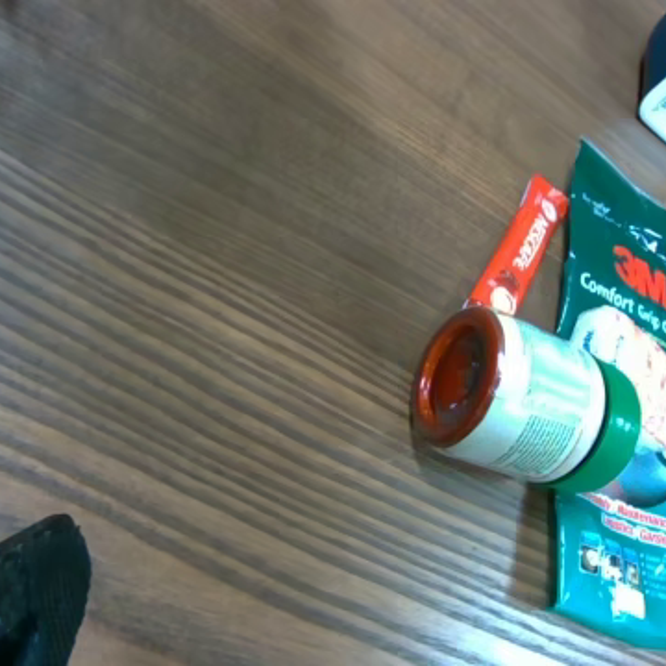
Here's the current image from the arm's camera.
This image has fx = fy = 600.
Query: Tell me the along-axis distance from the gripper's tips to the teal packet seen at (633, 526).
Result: 17.2 cm ahead.
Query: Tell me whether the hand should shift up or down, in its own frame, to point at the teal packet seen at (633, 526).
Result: Shift down.
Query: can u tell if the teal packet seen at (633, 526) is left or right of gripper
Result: From what I can see, right.
